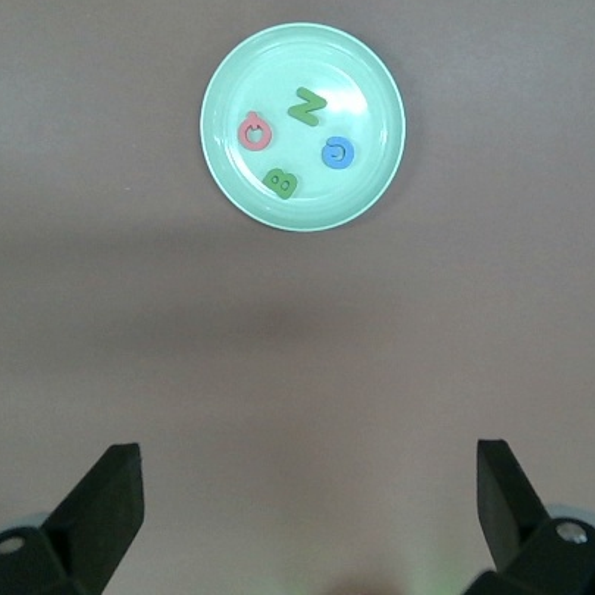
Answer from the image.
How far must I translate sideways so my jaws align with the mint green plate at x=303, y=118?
Left by 2.9 centimetres
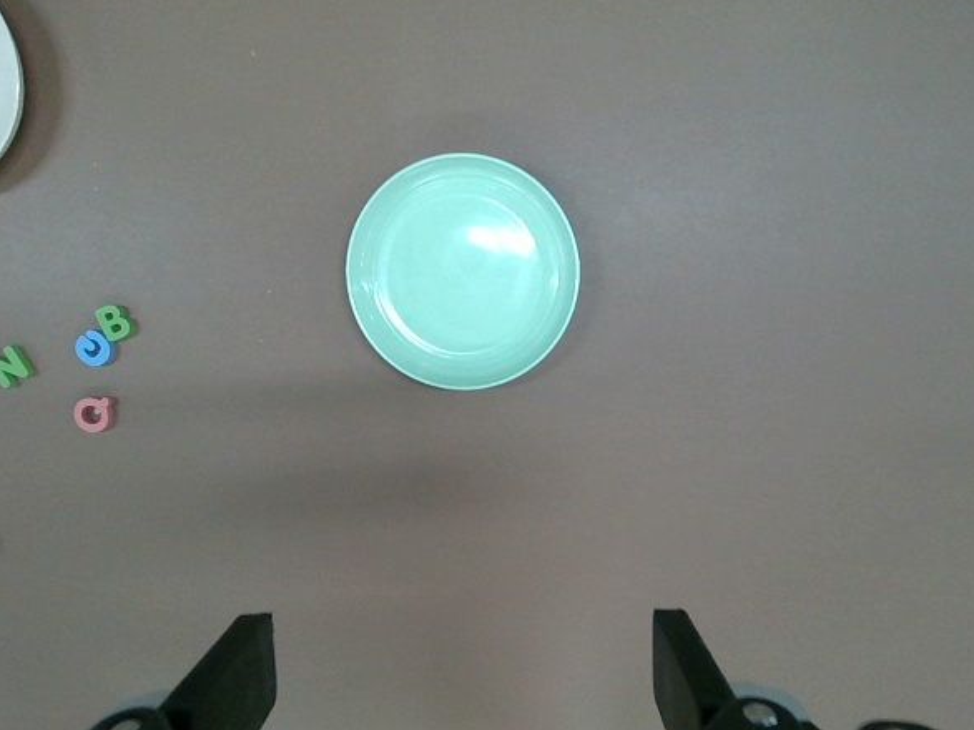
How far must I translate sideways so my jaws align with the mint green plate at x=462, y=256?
Left by 2.3 centimetres
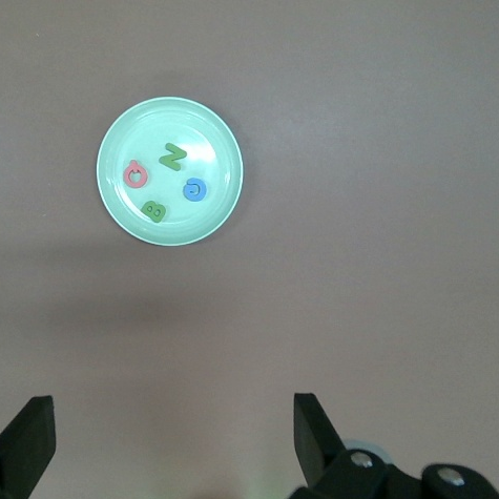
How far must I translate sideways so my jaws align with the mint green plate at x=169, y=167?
Left by 2.9 centimetres
